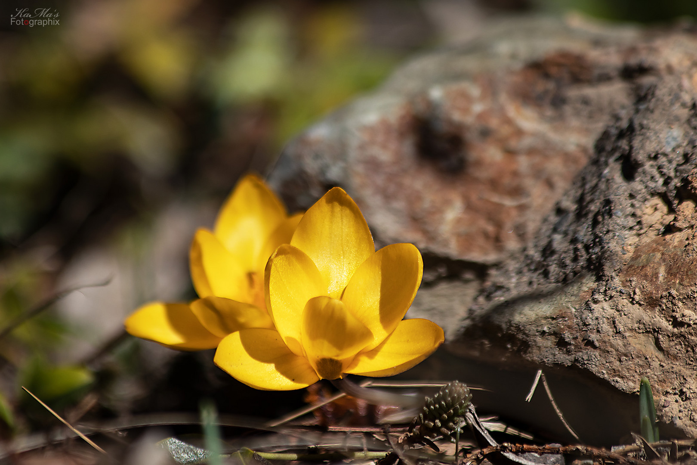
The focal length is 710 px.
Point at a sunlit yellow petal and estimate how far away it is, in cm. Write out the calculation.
Location: (291, 291)
Edge pixels: (291, 348), (292, 247)
Apparent size = sqrt((292 - 291)**2 + (348 - 247)**2) = 101 px
True size ~ 2.2 cm
Distance from the camera = focal length * true size / apparent size = 710 * 2.2 / 101 = 15.5 cm
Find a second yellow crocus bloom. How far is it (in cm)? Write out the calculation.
Location: (333, 307)
Edge pixels: (239, 380), (410, 244)
Apparent size = sqrt((410 - 239)**2 + (380 - 244)**2) = 218 px
True size ~ 4.7 cm
Distance from the camera = focal length * true size / apparent size = 710 * 4.7 / 218 = 15.3 cm
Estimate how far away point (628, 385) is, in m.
0.150
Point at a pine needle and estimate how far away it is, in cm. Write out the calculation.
Location: (66, 423)
Edge pixels: (22, 386), (106, 454)
Apparent size = sqrt((106 - 22)**2 + (454 - 386)**2) = 108 px
True size ~ 2.7 cm
Distance from the camera = focal length * true size / apparent size = 710 * 2.7 / 108 = 17.8 cm
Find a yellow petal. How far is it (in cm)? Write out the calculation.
Location: (335, 237)
Edge pixels: (330, 190), (339, 296)
Apparent size = sqrt((339 - 330)**2 + (296 - 190)**2) = 106 px
True size ~ 2.4 cm
Distance from the camera = focal length * true size / apparent size = 710 * 2.4 / 106 = 16.1 cm
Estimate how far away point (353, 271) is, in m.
0.161
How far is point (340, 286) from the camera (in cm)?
16.1
